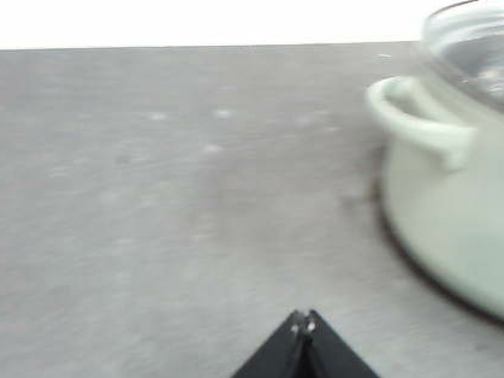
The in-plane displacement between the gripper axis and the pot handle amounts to 0.074 m to the right and 0.011 m up.
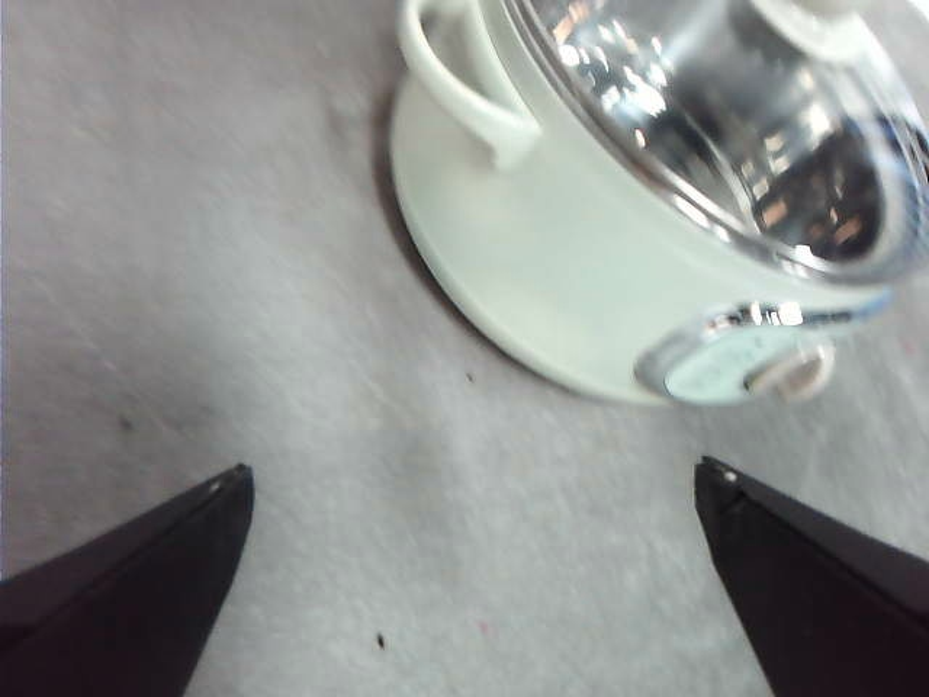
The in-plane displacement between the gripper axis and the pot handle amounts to 0.013 m to the right and 0.062 m up.
